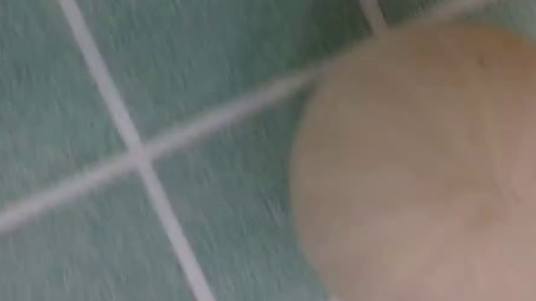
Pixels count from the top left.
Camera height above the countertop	18.9 centimeters.
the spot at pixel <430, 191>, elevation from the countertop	3.2 centimeters.
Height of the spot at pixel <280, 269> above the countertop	0.0 centimeters.
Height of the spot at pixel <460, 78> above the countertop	2.8 centimeters.
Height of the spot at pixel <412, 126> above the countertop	2.9 centimeters.
